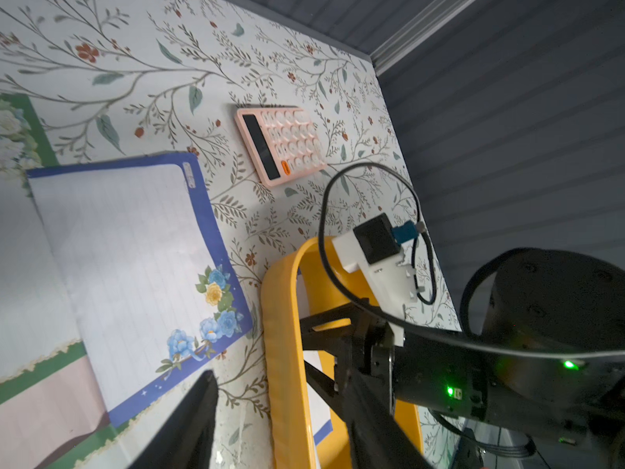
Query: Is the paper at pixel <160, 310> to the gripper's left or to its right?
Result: Left.
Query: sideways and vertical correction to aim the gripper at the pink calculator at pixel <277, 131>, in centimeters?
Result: Left 0.1 centimeters; up 4.9 centimeters.
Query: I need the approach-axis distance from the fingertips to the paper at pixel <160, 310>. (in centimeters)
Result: ~9.7 centimeters.
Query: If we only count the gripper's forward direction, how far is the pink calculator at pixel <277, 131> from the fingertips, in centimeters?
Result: ~27.5 centimeters.
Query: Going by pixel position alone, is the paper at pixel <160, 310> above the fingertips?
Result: Yes.
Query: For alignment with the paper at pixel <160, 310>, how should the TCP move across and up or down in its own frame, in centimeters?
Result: Left 9.3 centimeters; down 5.5 centimeters.
